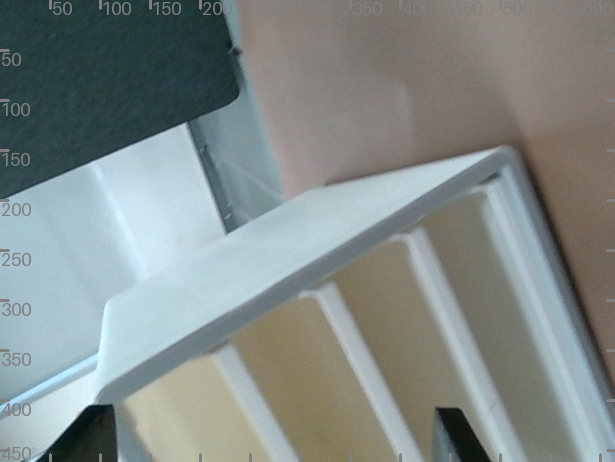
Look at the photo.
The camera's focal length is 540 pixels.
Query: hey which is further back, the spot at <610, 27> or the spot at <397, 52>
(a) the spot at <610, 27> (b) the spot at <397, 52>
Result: b
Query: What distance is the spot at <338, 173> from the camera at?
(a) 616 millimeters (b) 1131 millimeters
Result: a
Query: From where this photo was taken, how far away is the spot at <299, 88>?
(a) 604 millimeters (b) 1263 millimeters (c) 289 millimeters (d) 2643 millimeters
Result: a
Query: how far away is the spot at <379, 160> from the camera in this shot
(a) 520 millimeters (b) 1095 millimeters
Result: a
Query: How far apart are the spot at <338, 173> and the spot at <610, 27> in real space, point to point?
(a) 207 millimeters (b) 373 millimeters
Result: b
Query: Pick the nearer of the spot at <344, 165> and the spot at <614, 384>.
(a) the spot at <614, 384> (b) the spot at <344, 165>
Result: a
